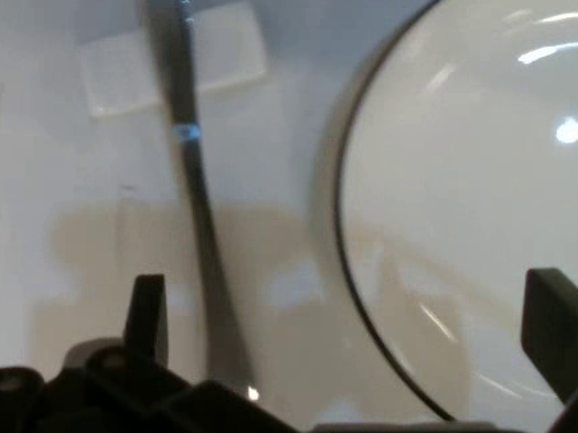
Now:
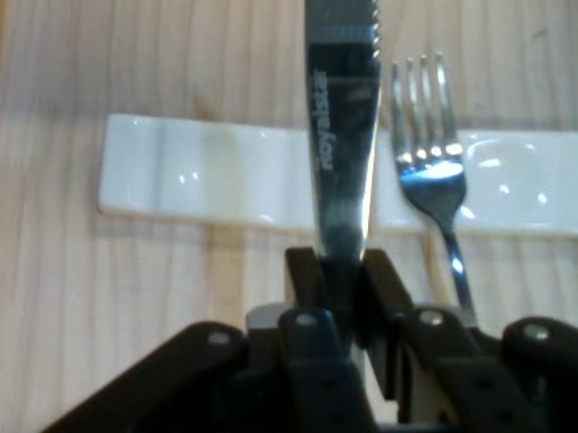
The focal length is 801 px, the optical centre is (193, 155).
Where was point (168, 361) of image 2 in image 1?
on the gripper
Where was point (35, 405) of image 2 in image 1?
out of view
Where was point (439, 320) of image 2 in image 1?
on the gripper
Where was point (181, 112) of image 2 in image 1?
out of view
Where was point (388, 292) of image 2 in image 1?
on the gripper
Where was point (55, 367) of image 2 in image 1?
out of view
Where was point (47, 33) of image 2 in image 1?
out of view
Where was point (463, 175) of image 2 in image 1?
out of view
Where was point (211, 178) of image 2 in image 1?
out of view
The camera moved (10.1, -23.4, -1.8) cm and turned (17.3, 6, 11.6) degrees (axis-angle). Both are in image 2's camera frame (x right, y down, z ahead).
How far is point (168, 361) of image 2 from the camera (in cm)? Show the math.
In image 1: it moves with the camera, so can't triangulate
Estimated depth ≈ 12.7 cm
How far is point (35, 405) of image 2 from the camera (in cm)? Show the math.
In image 1: out of view, so can't triangulate
Estimated depth ≈ 35.4 cm
